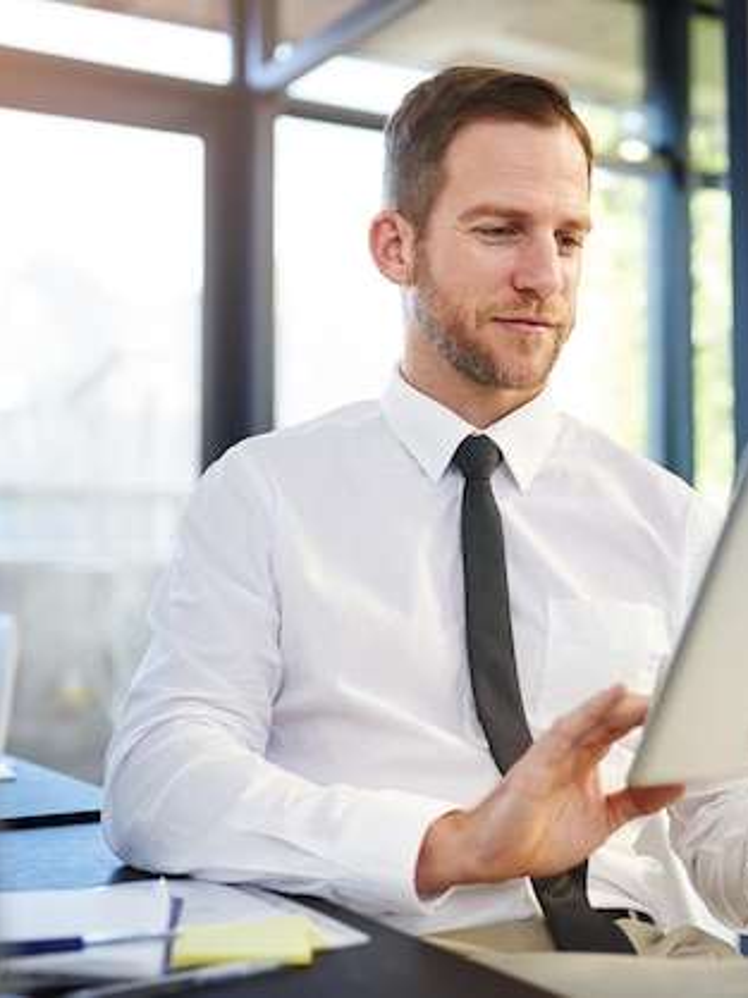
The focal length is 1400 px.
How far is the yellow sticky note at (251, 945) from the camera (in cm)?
84.5
